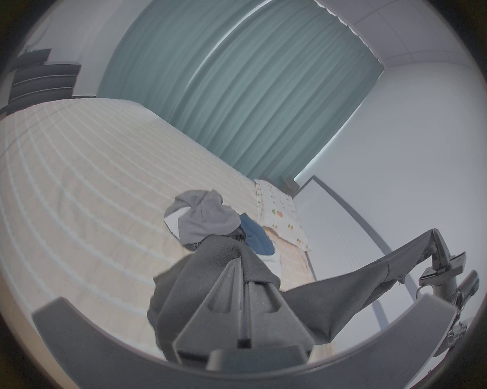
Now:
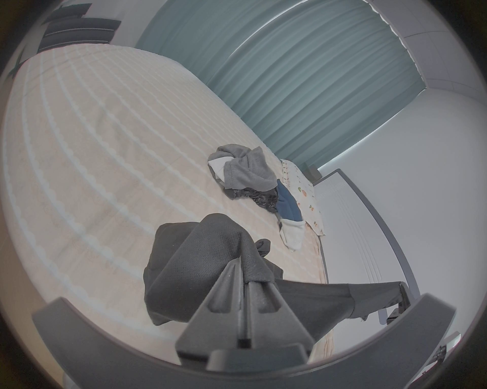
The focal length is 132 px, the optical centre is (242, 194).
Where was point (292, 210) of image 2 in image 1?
[262, 243]
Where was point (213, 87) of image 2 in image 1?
[176, 121]
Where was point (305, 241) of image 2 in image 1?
[289, 264]
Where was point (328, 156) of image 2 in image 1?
[301, 164]
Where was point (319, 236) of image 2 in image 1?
[305, 252]
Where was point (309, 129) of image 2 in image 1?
[277, 143]
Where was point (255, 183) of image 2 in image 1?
[213, 231]
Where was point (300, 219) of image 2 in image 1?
[272, 251]
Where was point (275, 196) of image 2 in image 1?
[241, 235]
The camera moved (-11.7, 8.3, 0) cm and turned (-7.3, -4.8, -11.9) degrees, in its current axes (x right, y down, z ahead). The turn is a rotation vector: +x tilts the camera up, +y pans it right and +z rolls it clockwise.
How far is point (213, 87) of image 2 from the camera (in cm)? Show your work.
Match in image 1: (176, 121)
Lens distortion: too large to triangulate
Estimated depth ≈ 126.9 cm
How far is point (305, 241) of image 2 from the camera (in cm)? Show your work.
Match in image 1: (289, 264)
Lens distortion: too large to triangulate
Estimated depth ≈ 68.5 cm
